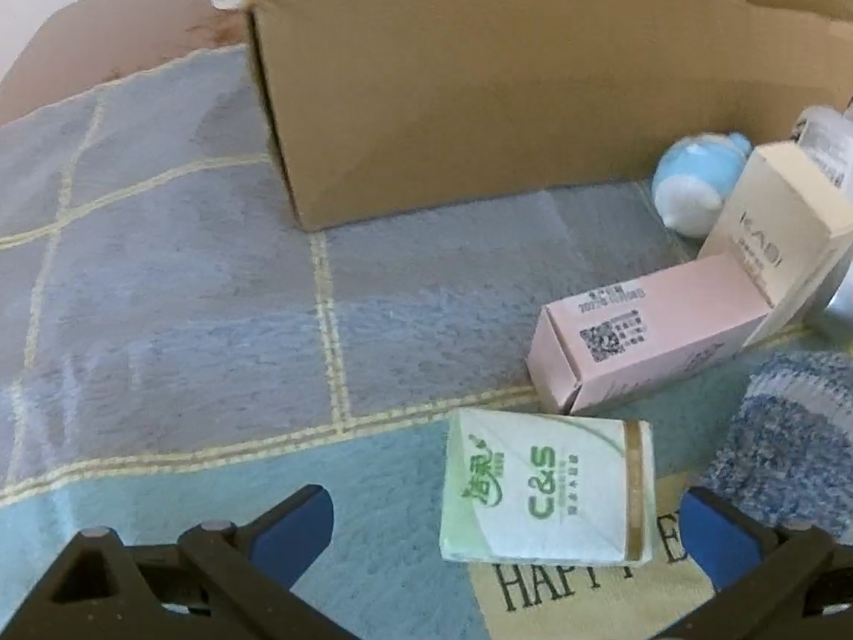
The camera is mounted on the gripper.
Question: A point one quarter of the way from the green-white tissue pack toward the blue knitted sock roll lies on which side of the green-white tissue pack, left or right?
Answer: Right.

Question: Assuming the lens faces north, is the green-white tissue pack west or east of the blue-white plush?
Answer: West.

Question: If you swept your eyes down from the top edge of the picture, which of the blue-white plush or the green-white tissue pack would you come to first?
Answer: The blue-white plush.

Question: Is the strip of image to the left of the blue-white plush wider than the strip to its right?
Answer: Yes.

